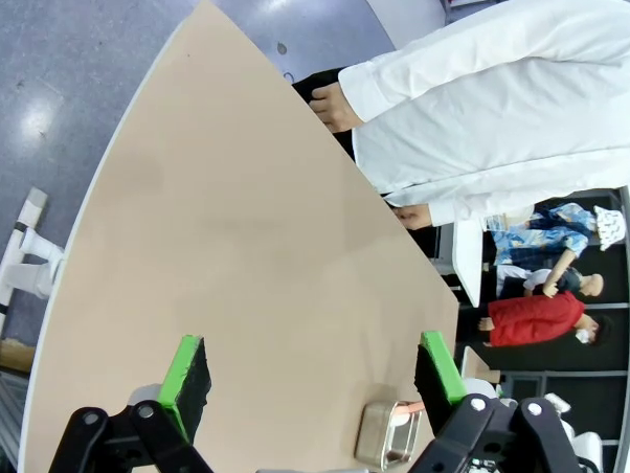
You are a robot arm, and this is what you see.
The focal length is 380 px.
**Question:** Are the camera and point (628, 277) separated by more than 60 in?
**Answer:** Yes.

**Question:** Give the depth of point (116, 3) relative to the camera. Use a full sentence.
**Answer:** Looking through the camera, point (116, 3) is about 40.0 in away.

**Question:** the camera and point (297, 241) less than 27 in apart?
**Answer:** Yes.

**Question:** Find the distance between point (610, 373) and the camera. Use a full sentence.
**Answer:** The camera is separated from point (610, 373) by 127.3 in.

**Question:** Point (318, 300) from point (90, 197), distance? Use a full sentence.
**Answer:** Taking depth into account, point (318, 300) and point (90, 197) are 12.7 in apart.

